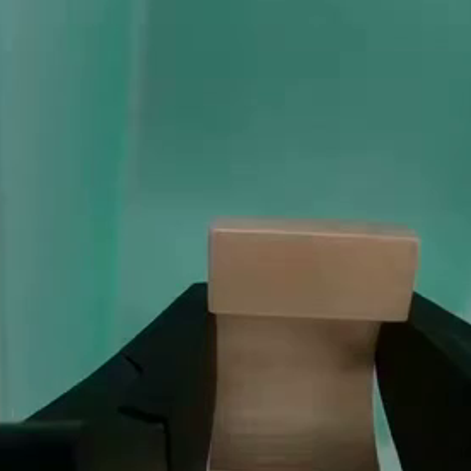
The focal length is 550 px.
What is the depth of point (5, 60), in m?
0.147
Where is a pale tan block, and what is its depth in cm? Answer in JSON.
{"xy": [311, 277], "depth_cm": 8.3}
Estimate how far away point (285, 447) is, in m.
0.097
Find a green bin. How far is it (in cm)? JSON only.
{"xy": [360, 69], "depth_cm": 14.5}
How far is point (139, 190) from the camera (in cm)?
16.0
